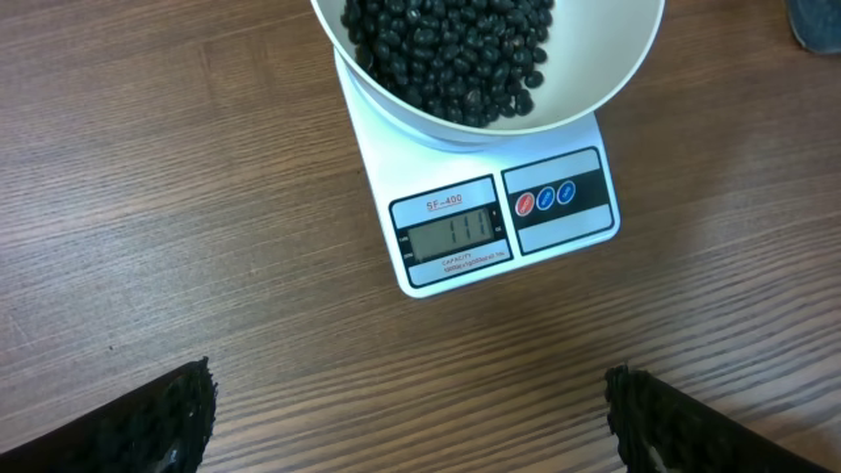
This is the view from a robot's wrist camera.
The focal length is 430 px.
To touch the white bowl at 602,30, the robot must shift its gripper 9.7 centimetres right, 7.2 centimetres up and 18.3 centimetres forward.
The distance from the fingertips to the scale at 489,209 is 18.3 centimetres.
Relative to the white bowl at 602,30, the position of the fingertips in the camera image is lower.
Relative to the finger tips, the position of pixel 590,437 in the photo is lower.
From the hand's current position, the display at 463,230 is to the right.
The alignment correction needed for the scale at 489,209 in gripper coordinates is 4.2 centimetres right and 2.9 centimetres down.
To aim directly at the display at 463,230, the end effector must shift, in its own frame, down.
